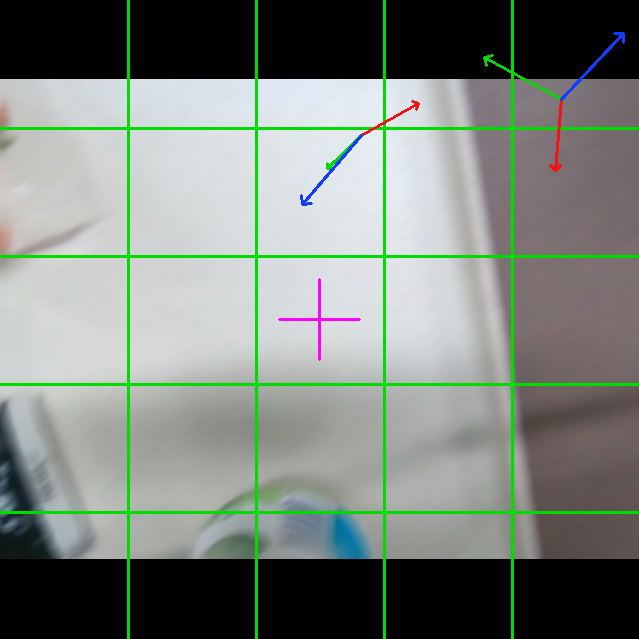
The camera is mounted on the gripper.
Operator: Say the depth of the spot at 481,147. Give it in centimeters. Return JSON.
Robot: {"answer_cm": 22.3}
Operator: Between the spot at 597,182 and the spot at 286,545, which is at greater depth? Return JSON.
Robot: {"answer": "spot at 597,182"}
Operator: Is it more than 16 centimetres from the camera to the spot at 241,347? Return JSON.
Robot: {"answer": true}
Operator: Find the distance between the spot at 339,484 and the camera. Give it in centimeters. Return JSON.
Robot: {"answer_cm": 22.8}
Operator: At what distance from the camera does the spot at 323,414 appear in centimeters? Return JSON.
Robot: {"answer_cm": 22.7}
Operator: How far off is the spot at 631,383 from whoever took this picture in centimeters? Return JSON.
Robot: {"answer_cm": 22.7}
